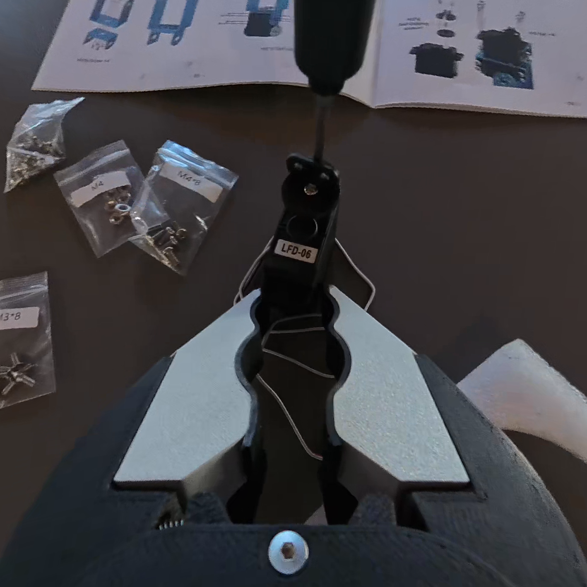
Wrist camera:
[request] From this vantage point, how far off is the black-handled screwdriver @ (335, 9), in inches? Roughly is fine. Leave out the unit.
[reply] 3
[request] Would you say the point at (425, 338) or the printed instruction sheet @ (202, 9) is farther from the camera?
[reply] printed instruction sheet @ (202, 9)
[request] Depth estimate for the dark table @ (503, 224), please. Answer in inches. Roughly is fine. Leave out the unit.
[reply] 7
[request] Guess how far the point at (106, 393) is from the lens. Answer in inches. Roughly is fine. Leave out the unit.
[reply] 6
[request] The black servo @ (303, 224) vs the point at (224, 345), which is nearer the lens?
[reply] point at (224, 345)
